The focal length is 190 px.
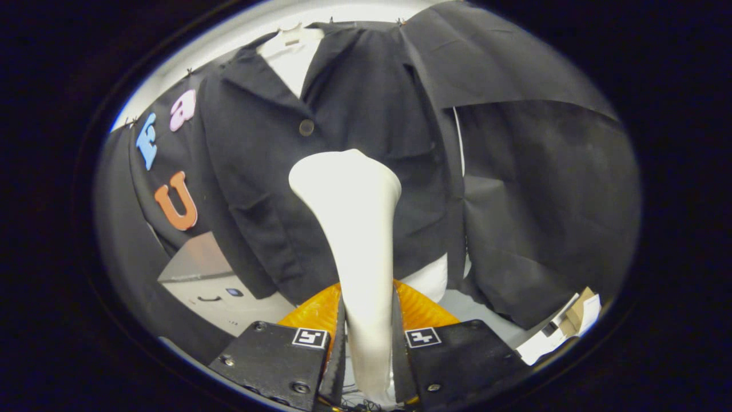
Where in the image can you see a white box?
(211, 286)

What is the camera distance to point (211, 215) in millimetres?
190

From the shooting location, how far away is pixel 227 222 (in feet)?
0.67

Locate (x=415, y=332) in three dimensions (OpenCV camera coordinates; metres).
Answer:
(0.019, 0.058, 0.062)

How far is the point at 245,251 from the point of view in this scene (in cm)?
21.9

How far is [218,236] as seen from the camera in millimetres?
198

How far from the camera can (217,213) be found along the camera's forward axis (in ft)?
0.63

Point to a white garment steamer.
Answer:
(354, 229)

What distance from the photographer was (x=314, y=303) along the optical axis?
0.318 feet

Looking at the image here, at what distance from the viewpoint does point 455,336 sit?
0.06 metres

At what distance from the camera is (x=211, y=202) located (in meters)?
0.19

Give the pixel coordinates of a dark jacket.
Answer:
(343, 114)
